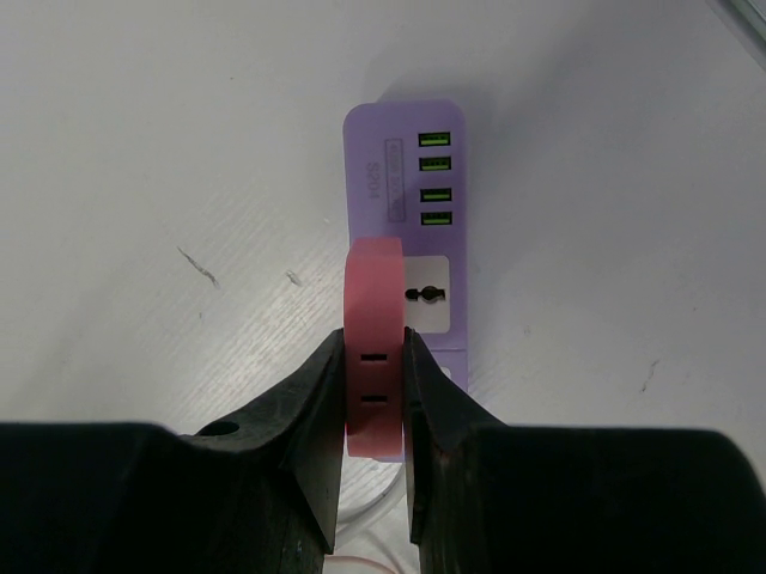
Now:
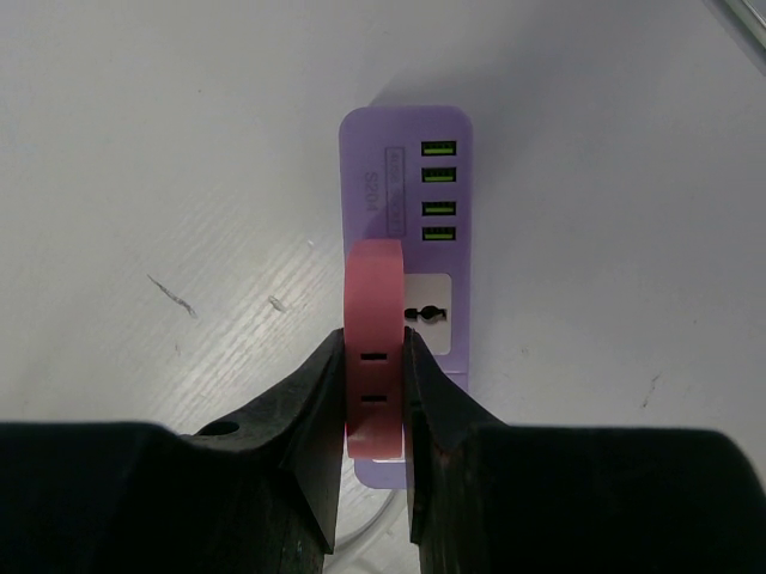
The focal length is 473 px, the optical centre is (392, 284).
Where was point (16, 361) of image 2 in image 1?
[57, 324]
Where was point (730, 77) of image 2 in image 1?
[730, 70]
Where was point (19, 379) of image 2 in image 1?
[59, 341]
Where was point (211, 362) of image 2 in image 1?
[231, 331]
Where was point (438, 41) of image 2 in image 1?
[450, 35]
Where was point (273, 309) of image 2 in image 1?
[290, 282]
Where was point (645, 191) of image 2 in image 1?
[645, 180]
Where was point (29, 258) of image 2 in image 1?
[73, 229]
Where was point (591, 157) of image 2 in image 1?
[593, 145]
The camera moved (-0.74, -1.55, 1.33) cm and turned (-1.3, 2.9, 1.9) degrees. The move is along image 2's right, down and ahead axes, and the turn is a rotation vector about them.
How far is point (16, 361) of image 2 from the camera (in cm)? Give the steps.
In image 1: (57, 324)
Lens distortion: small
Without the rotation = (57, 324) rotated by (1.3, -2.9, -1.9) degrees = (22, 326)
Parallax in y = 326 - 361 = -35 px
Pixels from centre = 326 - 284 = 42 px
Depth = (focal length · move down - pixels from centre · move ahead) / parallax = (473 · (-1.55) - 42 · 1.33) / (-35) = (-733.15 - 55.86) / (-35) = -789.01 / (-35) = 22.5 cm
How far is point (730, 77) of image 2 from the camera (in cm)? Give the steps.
In image 1: (730, 70)
Lens distortion: small
Without the rotation = (730, 70) rotated by (1.3, -2.9, -1.9) degrees = (691, 54)
Parallax in x = 691 - 730 = -39 px
Pixels from centre = 691 - 392 = 299 px
Depth = (focal length · move right - pixels from centre · move ahead) / parallax = (473 · (-0.74) - 299 · 1.33) / (-39) = (-350.02 - 397.67) / (-39) = -747.69 / (-39) = 19.2 cm
